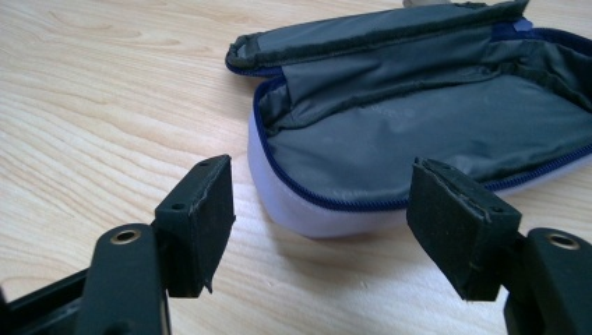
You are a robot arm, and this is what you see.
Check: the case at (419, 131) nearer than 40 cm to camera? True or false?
true
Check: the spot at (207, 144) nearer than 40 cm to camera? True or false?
true
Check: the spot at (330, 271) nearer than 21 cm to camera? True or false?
true
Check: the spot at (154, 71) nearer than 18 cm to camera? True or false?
false
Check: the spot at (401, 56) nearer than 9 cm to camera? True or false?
false
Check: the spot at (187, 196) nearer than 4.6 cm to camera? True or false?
false
